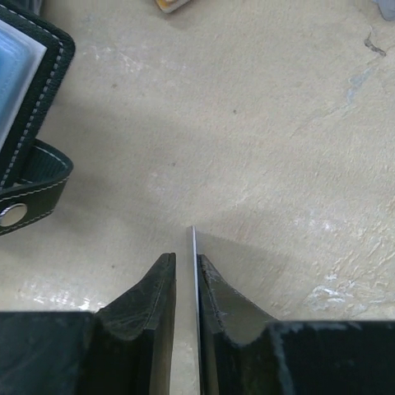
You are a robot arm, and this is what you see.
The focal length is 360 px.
> depth of the thin light credit card at <194, 248>
Answer in cm. Roughly is fine. Return JSON.
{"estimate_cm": 18}
